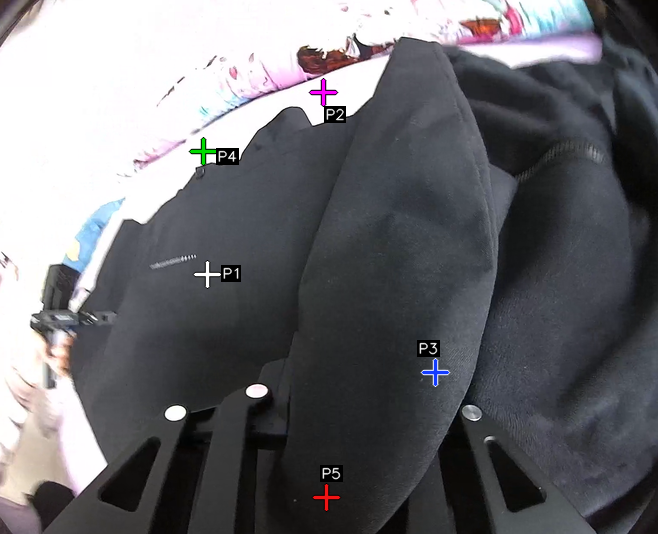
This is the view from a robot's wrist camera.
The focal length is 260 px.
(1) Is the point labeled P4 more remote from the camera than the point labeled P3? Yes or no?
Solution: yes
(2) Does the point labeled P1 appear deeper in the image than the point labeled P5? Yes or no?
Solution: yes
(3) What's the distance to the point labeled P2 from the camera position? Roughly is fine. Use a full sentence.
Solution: The estimated depth of the point labeled P2 from the camera is 41 centimetres.
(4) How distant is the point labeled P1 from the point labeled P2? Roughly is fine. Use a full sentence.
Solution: Taking depth into account, the point labeled P2 and the point labeled P1 are 40 centimetres apart.
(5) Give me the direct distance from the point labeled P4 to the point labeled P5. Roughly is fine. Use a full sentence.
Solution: From the point labeled P4 to the point labeled P5 it is 67 centimetres.
